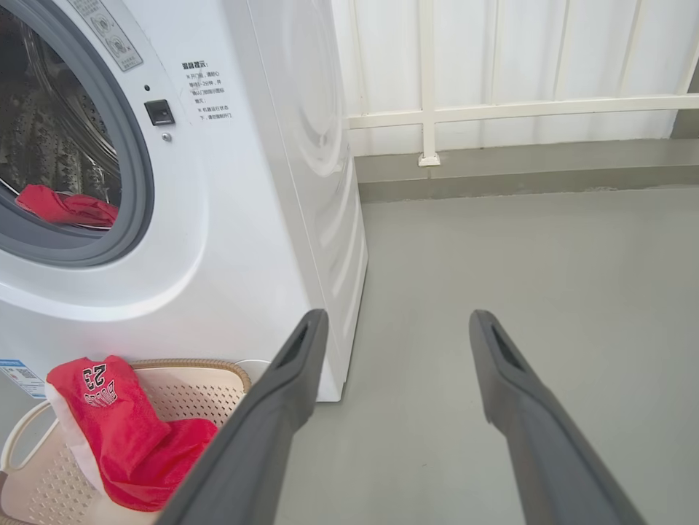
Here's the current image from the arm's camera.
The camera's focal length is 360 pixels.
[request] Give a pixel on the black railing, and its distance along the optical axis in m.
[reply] Not in view
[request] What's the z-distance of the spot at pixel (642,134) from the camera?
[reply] 1.187 m
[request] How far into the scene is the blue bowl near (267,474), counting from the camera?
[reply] Not in view
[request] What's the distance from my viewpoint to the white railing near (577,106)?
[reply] 1.109 m
